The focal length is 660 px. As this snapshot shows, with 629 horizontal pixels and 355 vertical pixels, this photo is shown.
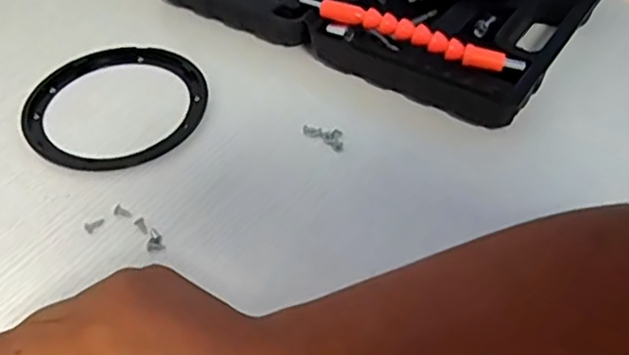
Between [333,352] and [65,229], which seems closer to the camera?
[333,352]

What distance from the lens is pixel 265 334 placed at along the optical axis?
25.2cm

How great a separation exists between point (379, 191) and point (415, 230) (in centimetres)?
3.4

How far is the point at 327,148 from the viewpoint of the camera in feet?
1.479

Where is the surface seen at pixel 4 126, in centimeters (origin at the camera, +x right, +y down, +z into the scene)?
(-22.6, -3.7, 46.8)

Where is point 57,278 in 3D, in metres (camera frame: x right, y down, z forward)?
(-0.149, 0.059, 0.378)

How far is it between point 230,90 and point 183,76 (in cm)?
4.3

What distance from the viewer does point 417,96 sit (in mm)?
484

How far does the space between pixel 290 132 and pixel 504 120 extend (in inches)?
5.65

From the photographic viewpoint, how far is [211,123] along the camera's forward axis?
0.471 metres

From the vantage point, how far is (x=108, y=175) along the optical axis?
1.430 ft

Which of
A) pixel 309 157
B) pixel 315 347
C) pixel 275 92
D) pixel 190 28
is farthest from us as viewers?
pixel 190 28

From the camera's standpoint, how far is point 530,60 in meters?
0.465

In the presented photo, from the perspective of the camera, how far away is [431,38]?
479mm

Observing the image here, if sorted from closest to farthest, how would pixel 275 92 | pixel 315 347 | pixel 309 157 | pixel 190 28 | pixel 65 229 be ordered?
1. pixel 315 347
2. pixel 65 229
3. pixel 309 157
4. pixel 275 92
5. pixel 190 28

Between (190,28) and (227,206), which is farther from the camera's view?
(190,28)

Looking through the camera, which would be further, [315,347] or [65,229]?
[65,229]

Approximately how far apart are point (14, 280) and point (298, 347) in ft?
0.704

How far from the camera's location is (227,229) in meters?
0.403

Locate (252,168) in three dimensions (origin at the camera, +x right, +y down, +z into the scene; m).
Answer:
(-0.041, -0.006, 0.436)

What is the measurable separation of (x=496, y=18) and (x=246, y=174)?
258mm

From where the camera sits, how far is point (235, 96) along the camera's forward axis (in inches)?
19.26

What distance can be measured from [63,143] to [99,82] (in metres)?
0.068
